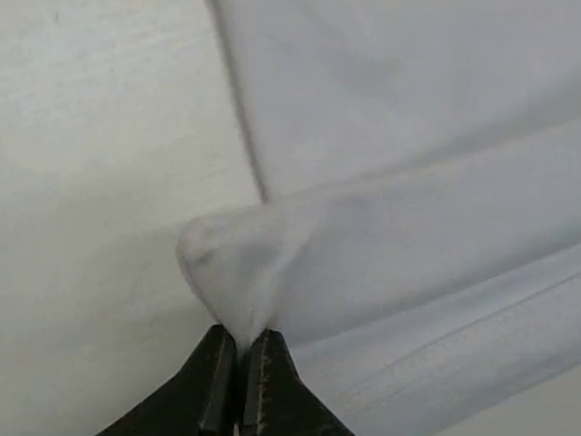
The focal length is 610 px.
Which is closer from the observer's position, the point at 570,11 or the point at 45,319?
the point at 45,319

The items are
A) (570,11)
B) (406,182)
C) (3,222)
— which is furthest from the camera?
(570,11)

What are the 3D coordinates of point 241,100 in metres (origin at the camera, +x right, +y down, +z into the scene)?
(-0.019, -0.045, 0.241)

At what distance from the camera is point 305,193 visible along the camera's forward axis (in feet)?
0.794

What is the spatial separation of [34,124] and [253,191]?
85 mm

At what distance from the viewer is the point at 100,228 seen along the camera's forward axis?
0.226 metres

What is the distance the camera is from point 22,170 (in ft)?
0.716

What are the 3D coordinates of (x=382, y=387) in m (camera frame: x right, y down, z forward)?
(0.037, 0.068, 0.238)

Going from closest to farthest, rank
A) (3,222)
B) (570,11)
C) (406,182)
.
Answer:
(3,222)
(406,182)
(570,11)

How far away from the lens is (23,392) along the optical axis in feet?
0.714

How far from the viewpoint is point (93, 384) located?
22.5 centimetres

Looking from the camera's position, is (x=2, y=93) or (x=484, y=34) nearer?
(x=2, y=93)

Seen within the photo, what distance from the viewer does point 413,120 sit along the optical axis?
25.9 centimetres

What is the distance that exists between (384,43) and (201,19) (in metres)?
0.075

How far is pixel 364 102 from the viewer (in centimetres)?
25.4

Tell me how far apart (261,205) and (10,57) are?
0.106 meters

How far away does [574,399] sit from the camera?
0.939ft

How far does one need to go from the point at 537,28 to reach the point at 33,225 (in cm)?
22.6

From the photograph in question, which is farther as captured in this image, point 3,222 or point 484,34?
point 484,34

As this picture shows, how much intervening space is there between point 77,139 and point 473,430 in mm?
210

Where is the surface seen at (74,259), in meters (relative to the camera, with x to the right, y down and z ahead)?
(-0.081, 0.016, 0.223)

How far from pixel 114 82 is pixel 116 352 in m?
0.102

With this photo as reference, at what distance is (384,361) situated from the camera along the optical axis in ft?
0.784
